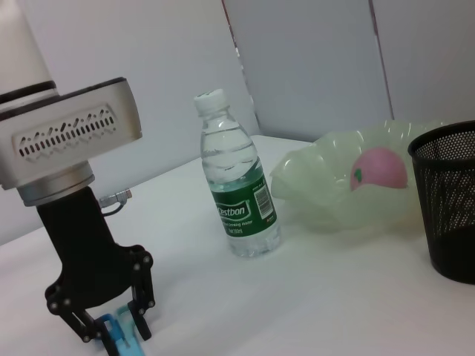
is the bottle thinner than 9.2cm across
yes
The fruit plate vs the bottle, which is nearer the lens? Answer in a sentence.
Pretty sure it's the bottle.
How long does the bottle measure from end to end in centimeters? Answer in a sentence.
I'd guess 17.8cm.
